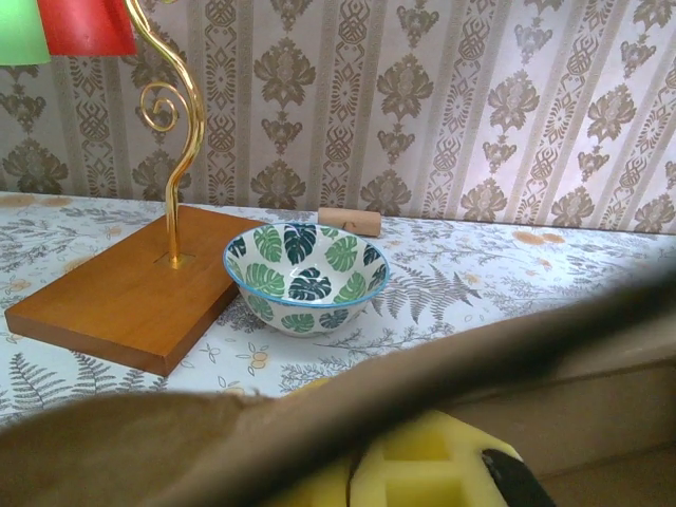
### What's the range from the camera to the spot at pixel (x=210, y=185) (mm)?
515 millimeters

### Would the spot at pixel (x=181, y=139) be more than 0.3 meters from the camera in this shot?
yes

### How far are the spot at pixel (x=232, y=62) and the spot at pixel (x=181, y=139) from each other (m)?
0.108 meters

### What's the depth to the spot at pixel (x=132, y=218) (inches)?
17.7 inches

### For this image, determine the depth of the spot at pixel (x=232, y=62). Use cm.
45.2 centimeters

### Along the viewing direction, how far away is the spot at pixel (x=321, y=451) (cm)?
6.5 centimeters

